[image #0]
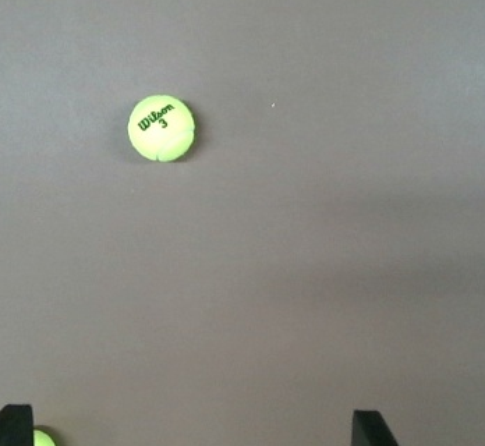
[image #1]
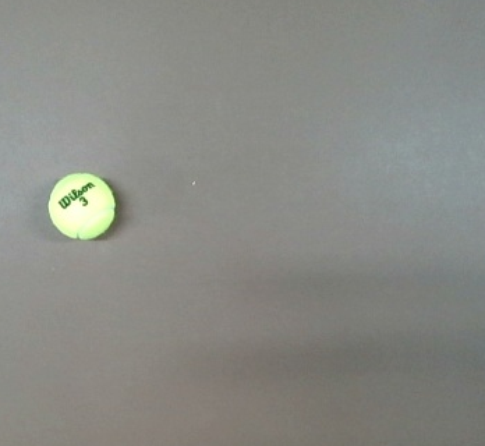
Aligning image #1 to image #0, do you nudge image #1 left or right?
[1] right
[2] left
1
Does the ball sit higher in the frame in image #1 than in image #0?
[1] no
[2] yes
1
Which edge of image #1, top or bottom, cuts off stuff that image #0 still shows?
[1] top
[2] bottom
2
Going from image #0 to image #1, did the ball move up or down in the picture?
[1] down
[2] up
1
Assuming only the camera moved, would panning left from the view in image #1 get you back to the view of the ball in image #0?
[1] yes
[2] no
1
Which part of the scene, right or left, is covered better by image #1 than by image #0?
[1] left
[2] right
2
